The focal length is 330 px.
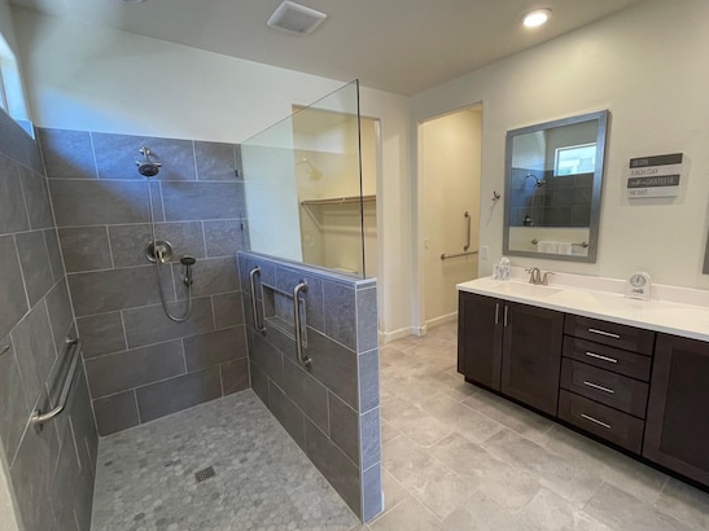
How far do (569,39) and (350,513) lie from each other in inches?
129

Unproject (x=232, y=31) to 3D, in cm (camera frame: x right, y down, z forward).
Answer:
(-80, -154, 218)

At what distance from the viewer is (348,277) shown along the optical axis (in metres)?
1.55

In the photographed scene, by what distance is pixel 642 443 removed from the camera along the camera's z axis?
1757 millimetres

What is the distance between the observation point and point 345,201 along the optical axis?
7.39 feet

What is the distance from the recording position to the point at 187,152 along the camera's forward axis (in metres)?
2.44

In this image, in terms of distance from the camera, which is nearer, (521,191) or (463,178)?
(521,191)

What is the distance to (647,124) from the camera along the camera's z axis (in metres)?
1.97

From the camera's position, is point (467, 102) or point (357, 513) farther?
point (467, 102)

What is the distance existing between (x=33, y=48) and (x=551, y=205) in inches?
140

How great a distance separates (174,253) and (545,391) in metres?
2.79

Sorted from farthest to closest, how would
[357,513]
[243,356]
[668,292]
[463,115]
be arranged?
[463,115] > [243,356] > [668,292] > [357,513]

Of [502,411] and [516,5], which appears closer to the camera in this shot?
[516,5]

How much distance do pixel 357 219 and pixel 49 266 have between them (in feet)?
5.33

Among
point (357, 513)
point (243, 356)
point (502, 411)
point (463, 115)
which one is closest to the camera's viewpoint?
point (357, 513)

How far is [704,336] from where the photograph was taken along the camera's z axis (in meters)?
1.49

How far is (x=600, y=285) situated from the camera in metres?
2.28

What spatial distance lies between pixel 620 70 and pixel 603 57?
0.15m

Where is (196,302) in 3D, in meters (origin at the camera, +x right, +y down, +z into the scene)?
(-1.23, 0.29, 2.60)

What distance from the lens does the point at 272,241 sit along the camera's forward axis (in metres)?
2.52

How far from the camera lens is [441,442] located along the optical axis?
83.1 inches

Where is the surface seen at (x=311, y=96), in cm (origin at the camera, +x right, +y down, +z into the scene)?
(-38, -152, 295)

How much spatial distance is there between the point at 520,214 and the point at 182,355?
295 cm
